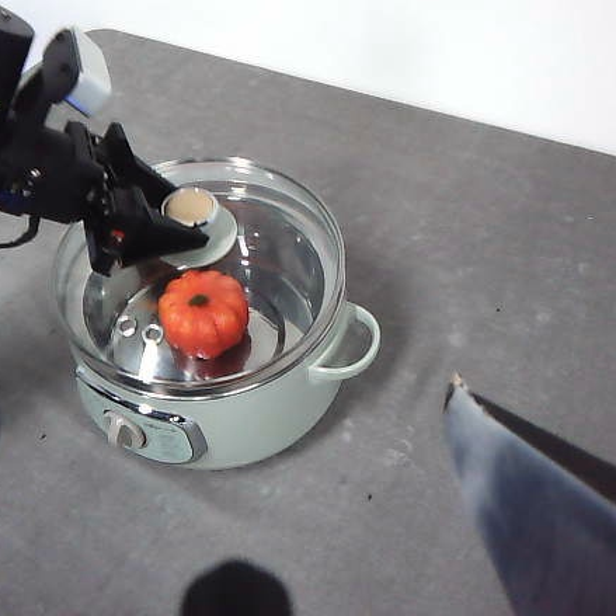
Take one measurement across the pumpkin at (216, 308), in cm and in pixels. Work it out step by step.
True span: about 7.7 cm
Opposite edges: (163, 329), (246, 297)
Apparent span = sqrt((246 - 163)^2 + (329 - 297)^2) = 89 px
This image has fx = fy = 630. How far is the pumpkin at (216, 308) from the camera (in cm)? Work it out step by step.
Depth = focal length * true span / apparent span = 630 * 7.7 / 89 = 54.5 cm
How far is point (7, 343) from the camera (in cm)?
66.6
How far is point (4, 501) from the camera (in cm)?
55.4
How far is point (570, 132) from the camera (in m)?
0.778
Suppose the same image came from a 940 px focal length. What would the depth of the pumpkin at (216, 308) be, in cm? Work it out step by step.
Depth = focal length * true span / apparent span = 940 * 7.7 / 89 = 81.3 cm
